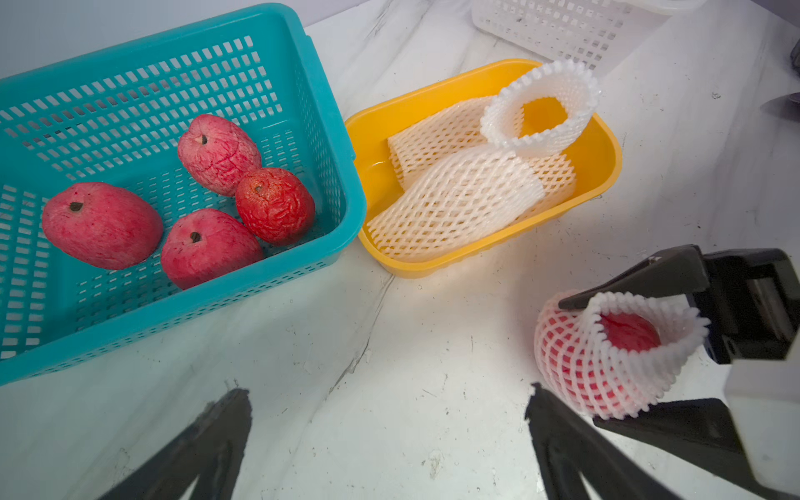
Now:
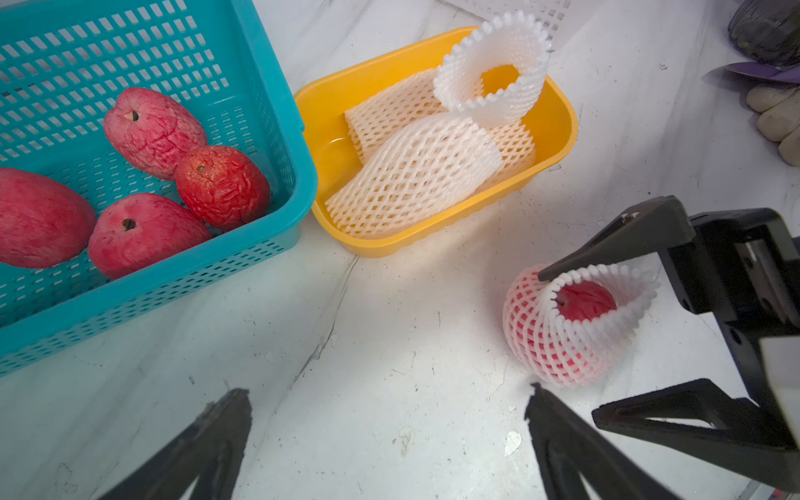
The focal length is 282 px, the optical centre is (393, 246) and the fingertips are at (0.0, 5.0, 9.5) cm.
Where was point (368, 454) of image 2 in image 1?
[398, 473]
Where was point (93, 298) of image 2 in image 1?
[163, 306]
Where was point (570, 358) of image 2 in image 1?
[611, 389]
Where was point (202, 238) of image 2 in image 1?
[255, 251]
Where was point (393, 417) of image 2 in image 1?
[423, 438]
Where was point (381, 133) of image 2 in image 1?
[422, 159]
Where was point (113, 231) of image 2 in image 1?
[183, 242]
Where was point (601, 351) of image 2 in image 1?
[645, 386]
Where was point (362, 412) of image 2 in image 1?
[392, 430]
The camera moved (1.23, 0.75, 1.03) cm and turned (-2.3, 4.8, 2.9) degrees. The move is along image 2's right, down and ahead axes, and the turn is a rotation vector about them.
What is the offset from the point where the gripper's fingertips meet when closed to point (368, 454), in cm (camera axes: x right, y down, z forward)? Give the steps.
Match in image 1: (398, 473)
Lens distortion: small
Corrected for the turn = (398, 473) rotated by (2.3, -4.8, -2.9) degrees = (385, 455)
Disparity in x = 385 - 368 = 17 px
Pixels from centre = 385 - 393 = -8 px
Depth = (focal length · move right - pixels from centre · move ahead) / disparity = (282 · 1.23 - (-8) · 1.03) / 17 = (346.86 - (-8.24)) / 17 = 355.1 / 17 = 20.9 cm
Right of the camera ≈ -1.8 cm
Down from the camera ≈ 14.5 cm
From the fingertips = (right, down, depth) - fingertips = (-1.8, 14.5, 20.9) - (0.0, 5.0, 9.5) = (-1.8, 9.5, 11.4) cm
Would closing now pinch that exact spot? no
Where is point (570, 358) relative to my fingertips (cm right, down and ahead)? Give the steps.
Match in image 1: (611, 389)
Lens distortion: small
Corrected for the turn = (611, 389) rotated by (2.3, -4.8, -2.9) degrees = (578, 358)
Disparity in x = 578 - 570 = 8 px, too small to triangulate
Depth by eye ≈ 18.7 cm
Right of the camera ≈ 11.8 cm
Down from the camera ≈ 7.0 cm
From the fingertips = (right, down, depth) - fingertips = (11.8, 7.0, 18.7) - (0.0, 5.0, 9.5) = (11.8, 2.0, 9.2) cm
Would closing now pinch that exact spot? no
